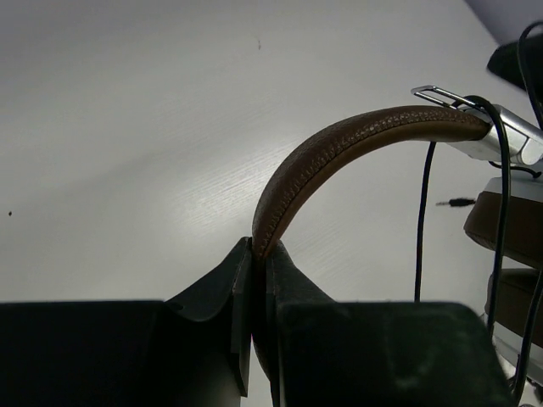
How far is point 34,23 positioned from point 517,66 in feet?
1.78

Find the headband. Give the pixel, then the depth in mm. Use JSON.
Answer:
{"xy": [339, 148], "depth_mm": 114}

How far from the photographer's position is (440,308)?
3.4cm

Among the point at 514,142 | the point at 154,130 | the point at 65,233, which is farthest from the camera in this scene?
the point at 154,130

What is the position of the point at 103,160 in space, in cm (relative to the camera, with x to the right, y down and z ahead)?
(-20.8, -5.8, 40.3)

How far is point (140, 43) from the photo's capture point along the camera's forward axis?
0.46 m

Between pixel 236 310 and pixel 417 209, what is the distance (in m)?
0.46

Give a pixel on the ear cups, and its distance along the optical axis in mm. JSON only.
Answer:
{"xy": [509, 222], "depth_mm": 143}

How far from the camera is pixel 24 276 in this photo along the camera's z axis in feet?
1.15

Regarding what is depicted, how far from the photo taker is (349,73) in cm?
52.9

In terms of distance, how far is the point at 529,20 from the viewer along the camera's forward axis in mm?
592

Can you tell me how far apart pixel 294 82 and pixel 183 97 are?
0.17 meters

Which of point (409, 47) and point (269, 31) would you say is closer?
point (269, 31)

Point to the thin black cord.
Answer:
[422,222]

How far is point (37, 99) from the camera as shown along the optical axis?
0.41 meters

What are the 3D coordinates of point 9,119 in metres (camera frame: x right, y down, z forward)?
(-0.315, -0.105, 0.392)

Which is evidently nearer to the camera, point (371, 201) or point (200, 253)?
point (200, 253)

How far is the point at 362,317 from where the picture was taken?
3.3cm

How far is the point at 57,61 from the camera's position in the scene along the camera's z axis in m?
0.43

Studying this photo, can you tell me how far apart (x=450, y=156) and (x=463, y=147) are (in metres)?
0.44
